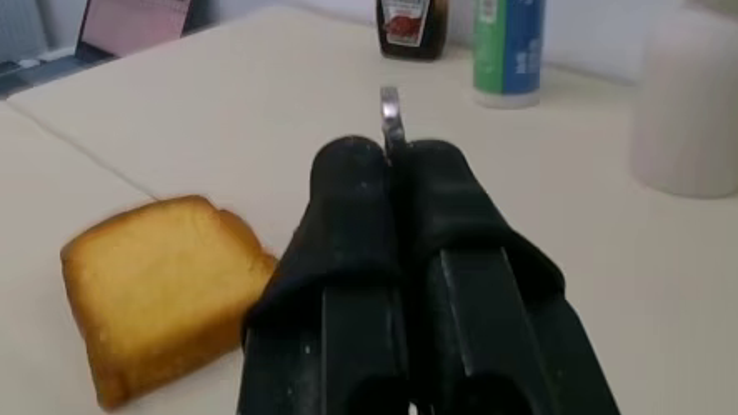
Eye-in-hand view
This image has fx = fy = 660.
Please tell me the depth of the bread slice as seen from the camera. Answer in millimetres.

~356 mm

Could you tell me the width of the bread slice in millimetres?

~103 mm

